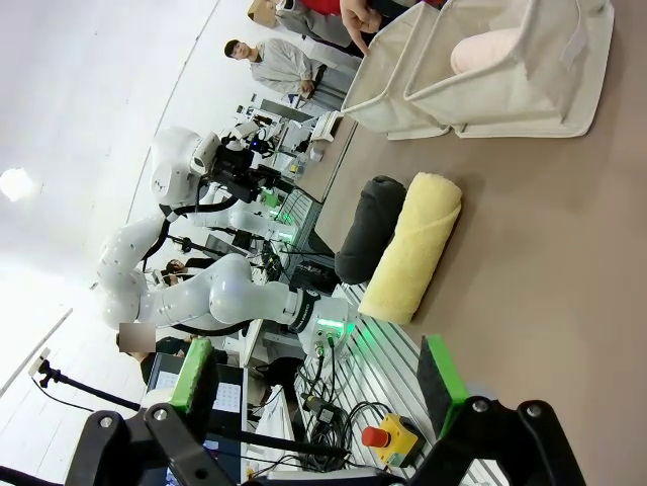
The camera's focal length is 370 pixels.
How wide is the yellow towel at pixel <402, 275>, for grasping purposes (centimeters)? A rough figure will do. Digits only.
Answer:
7
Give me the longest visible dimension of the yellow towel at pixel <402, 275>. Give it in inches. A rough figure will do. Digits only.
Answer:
8
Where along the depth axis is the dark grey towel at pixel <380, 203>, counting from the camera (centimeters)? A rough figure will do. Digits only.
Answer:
64
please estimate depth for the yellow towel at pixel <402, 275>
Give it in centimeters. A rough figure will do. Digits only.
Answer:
49
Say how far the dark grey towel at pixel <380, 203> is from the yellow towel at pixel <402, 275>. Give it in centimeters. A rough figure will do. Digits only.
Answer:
19
